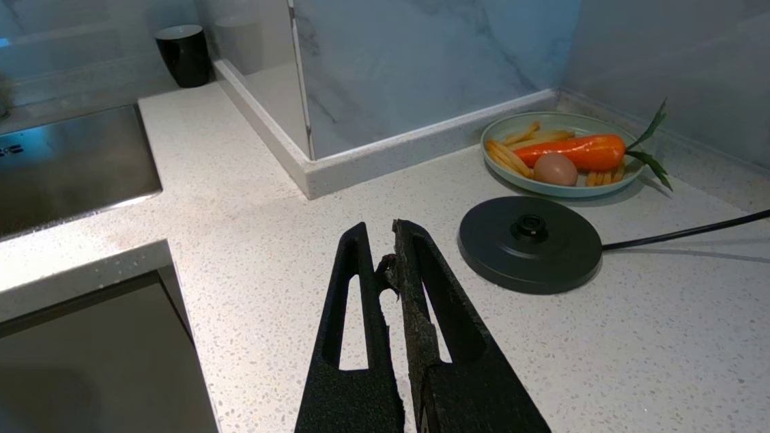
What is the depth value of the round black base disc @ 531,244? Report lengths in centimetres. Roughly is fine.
42 cm

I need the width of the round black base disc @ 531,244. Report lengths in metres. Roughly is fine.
0.13 m

